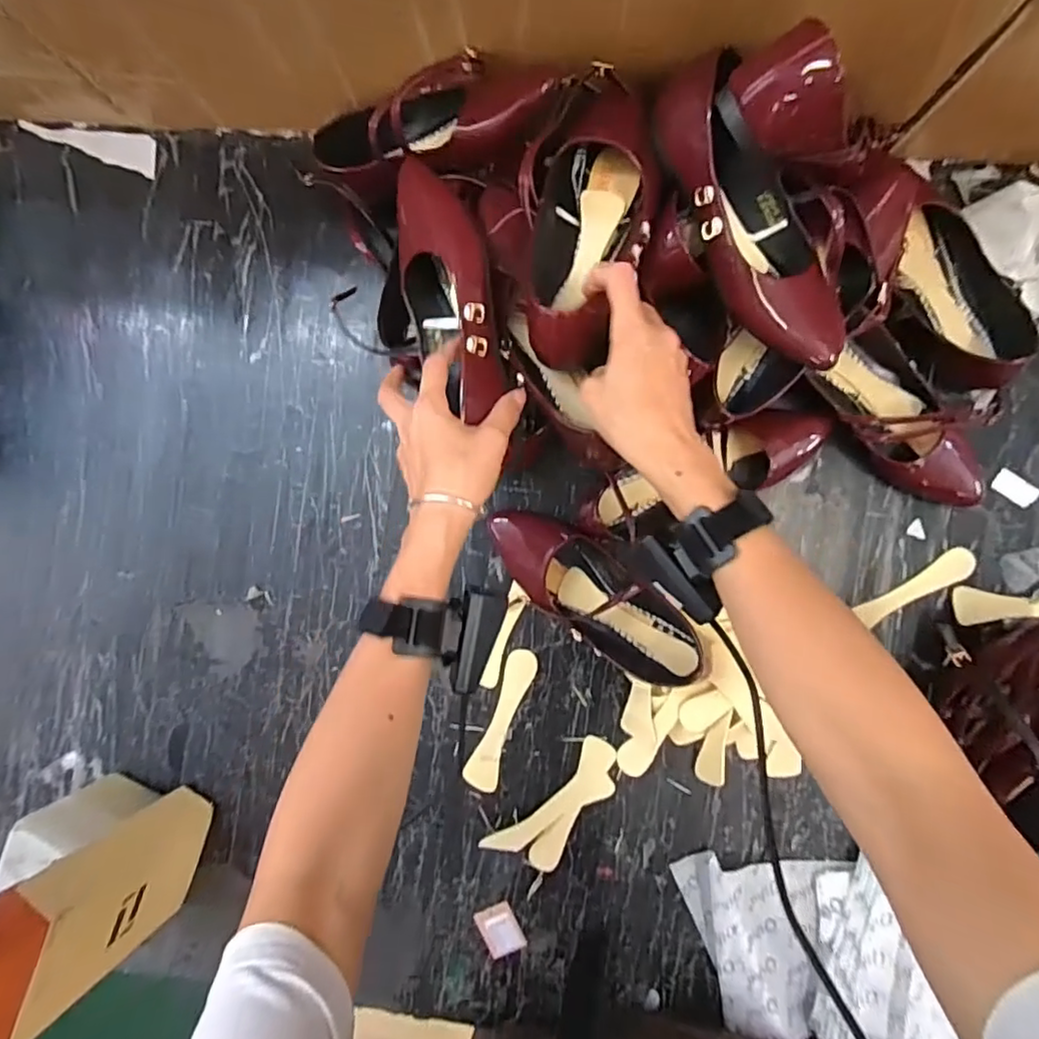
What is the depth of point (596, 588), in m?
0.518
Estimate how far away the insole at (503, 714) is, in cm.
59.9
